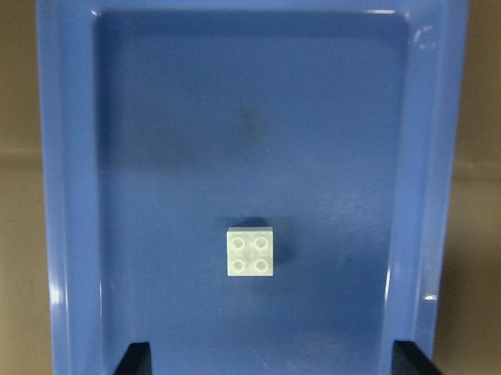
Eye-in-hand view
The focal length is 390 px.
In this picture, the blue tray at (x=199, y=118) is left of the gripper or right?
For the blue tray at (x=199, y=118), it's left.
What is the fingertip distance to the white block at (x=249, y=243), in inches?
4.3 in, roughly.
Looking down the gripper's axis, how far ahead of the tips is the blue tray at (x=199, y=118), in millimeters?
Looks like 129 mm.
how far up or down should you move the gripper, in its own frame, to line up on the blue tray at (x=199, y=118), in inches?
It's 4.1 in up in the gripper's frame.
